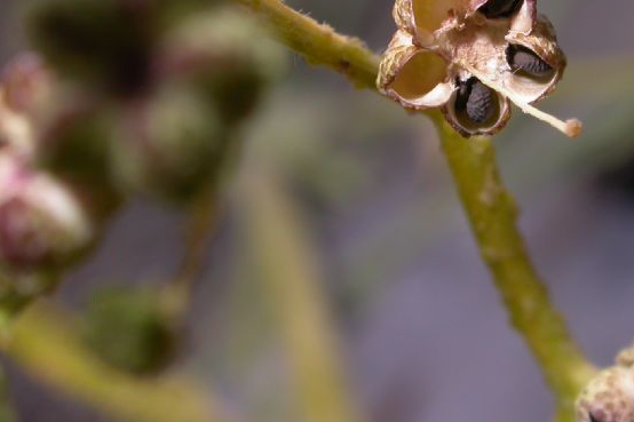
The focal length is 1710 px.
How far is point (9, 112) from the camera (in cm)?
7.7
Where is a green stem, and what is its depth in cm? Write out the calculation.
Location: (512, 262)
Edge pixels: (436, 118), (571, 404)
Span in pixels = √((571 - 436)² + (404 - 118)²) = 316 px
Physical span ≈ 1.4 cm
Depth = focal length × physical span / span in pixels = 1710 × 1.4 / 316 = 7.6 cm
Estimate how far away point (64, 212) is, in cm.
7.3
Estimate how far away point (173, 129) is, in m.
0.057
